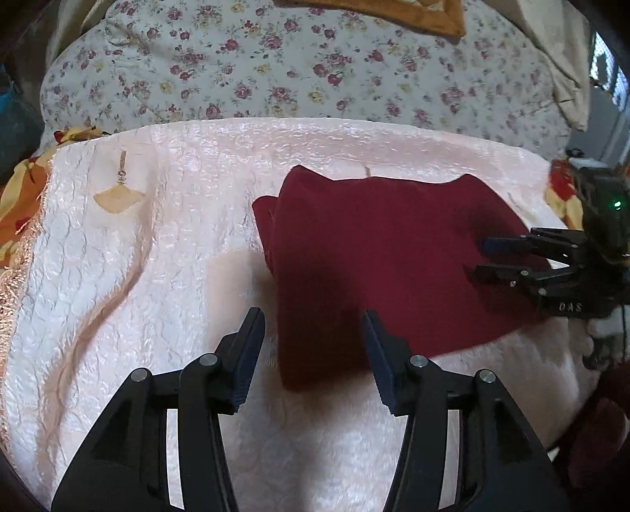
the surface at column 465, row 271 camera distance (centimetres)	20.2
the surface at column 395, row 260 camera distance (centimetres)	20.6
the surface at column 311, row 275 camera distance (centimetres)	18.5
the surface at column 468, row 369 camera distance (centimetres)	16.8
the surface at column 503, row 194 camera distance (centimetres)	41.5
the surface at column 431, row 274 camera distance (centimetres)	19.8
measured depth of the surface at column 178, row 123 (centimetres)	27.5
